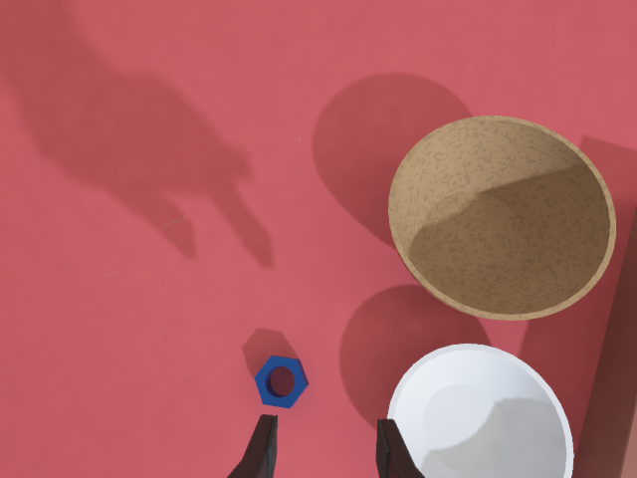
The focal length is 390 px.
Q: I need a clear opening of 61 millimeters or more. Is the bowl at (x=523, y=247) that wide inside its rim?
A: Yes
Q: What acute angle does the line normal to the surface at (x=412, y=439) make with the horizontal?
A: Roughly 44 deg
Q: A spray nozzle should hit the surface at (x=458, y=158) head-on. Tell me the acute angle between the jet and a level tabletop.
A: Roughly 27 deg
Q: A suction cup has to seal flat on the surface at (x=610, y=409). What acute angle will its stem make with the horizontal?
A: Roughly 0 deg
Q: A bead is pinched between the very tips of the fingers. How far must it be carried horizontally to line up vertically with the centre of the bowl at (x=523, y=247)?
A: Roughly 127 millimeters
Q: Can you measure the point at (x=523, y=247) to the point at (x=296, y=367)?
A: Roughly 148 millimeters
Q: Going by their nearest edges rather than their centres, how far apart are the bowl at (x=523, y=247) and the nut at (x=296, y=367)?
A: Roughly 79 millimeters
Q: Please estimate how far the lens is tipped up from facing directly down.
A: Roughly 17 deg
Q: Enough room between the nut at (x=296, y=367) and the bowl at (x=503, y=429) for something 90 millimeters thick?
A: No
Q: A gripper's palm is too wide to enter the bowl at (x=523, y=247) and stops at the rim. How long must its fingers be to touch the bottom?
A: Roughly 45 millimeters
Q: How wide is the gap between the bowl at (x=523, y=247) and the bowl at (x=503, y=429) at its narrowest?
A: Roughly 16 millimeters
